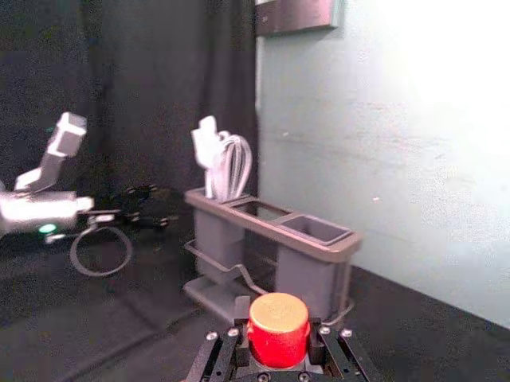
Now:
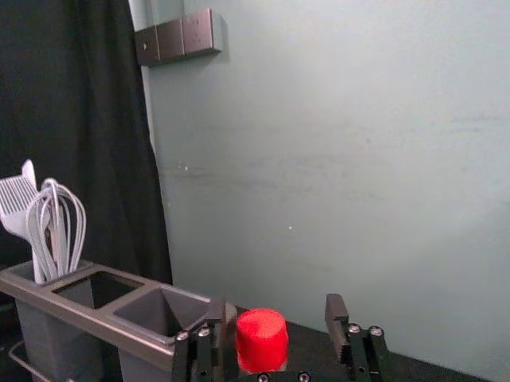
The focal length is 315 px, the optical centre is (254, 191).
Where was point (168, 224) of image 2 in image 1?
[260, 182]
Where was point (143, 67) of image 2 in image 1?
[259, 37]
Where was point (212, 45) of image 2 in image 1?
[329, 22]
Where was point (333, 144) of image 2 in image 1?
[434, 126]
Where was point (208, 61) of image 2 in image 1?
[322, 36]
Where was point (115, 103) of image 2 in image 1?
[232, 70]
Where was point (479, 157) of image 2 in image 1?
out of view
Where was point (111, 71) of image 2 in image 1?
[232, 40]
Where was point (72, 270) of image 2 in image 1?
[236, 196]
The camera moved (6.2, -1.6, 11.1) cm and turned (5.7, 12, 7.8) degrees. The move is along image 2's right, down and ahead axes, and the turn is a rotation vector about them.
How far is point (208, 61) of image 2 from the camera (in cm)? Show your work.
Same point in image 1: (322, 36)
Lens distortion: small
Corrected for the turn = (322, 36) rotated by (-5.7, -12, -7.8) degrees = (236, 72)
Disparity in x = 236 − 208 = 28 px
Pixels from centre = 236 − 254 = -18 px
Depth = (focal length × move right − pixels from centre × move ahead) / disparity = (315 × 6.2 − (-18) × 11.1) / 28 = (1953 − (-199.8)) / 28 = 2152.8 / 28 = 76.9 cm
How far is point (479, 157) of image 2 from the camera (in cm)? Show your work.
Same point in image 1: out of view, so can't triangulate
Depth by eye ≈ 53.8 cm
